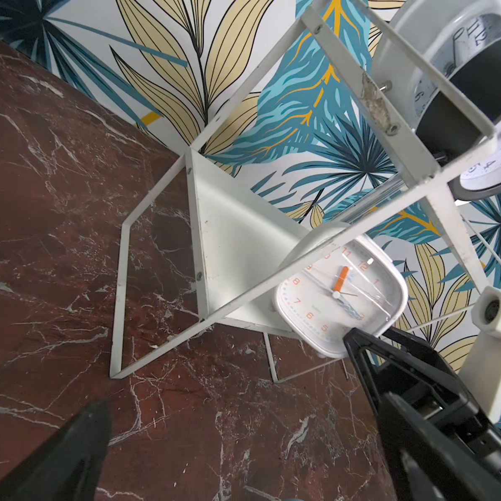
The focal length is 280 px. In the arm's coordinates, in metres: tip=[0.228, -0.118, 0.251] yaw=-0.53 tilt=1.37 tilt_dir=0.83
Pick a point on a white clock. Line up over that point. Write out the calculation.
White clock: at (346, 293)
Going straight down, the gripper lands at: (7, 494)
Offset right in the picture ≈ 0.113 m
Offset up in the picture ≈ 0.107 m
Picture right, in the arm's axes = (cos(yaw), sin(yaw)) = (cos(-0.53), sin(-0.53)) = (0.863, -0.506)
Picture up, in the arm's axes = (-sin(yaw), cos(yaw)) = (0.506, 0.863)
Move = offset right × picture right + offset up × picture up = 0.113 × (0.863, -0.506) + 0.107 × (0.506, 0.863) = (0.152, 0.035) m
New position = tip + move = (0.228, -0.118) + (0.152, 0.035) = (0.380, -0.083) m
Distance to move = √(0.152² + 0.035²) = 0.156 m
Lined up before moving (within 0.02 m)? 0.156 ≥ 0.02, so no
